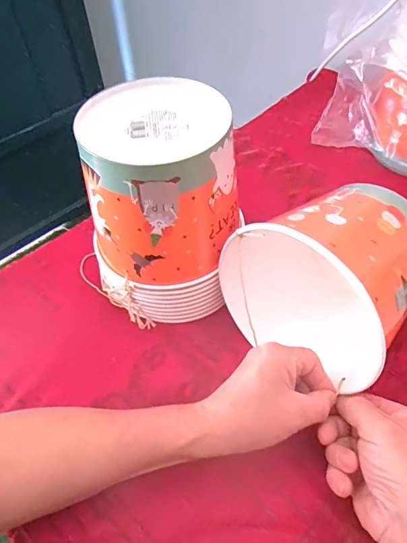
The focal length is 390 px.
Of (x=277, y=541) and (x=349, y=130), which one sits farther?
(x=349, y=130)

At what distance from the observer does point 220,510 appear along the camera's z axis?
12.16 inches

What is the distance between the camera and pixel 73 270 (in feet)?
1.601

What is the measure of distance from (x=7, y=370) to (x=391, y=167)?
22.49 inches

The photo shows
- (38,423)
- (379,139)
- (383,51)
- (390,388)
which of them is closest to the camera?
(38,423)

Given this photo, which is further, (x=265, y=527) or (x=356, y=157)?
(x=356, y=157)

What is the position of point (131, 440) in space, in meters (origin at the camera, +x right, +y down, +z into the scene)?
(-0.053, 0.124, 0.283)

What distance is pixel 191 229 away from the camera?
33.8 centimetres

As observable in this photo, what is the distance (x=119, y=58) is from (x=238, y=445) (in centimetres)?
140.5

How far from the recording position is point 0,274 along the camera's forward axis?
483mm

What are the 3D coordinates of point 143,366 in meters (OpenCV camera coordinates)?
(-0.062, 0.099, 0.400)

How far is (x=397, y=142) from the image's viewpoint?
21.48 inches

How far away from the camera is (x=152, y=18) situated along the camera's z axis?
3.844 feet

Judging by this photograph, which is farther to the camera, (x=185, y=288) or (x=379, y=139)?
(x=379, y=139)

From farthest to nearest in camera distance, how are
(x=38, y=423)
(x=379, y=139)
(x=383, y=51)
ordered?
(x=379, y=139) → (x=383, y=51) → (x=38, y=423)

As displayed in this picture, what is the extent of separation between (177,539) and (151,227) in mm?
247

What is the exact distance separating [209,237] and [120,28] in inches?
48.48

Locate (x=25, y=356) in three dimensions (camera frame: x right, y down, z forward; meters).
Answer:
(-0.187, 0.090, 0.406)

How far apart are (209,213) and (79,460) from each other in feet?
0.718

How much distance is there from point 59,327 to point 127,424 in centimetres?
18.1

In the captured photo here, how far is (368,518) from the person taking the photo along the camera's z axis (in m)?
0.271

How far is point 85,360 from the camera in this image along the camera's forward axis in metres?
0.407

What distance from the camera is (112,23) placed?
1250mm
